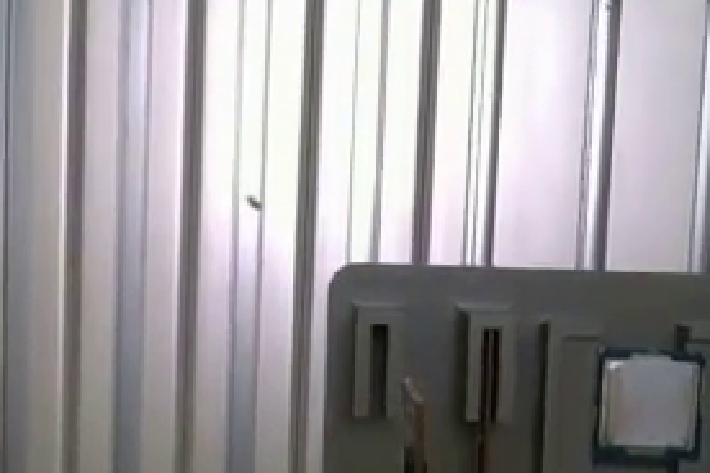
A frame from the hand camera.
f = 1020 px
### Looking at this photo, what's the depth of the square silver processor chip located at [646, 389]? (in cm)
33.7 centimeters

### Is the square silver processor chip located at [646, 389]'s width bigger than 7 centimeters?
Nope

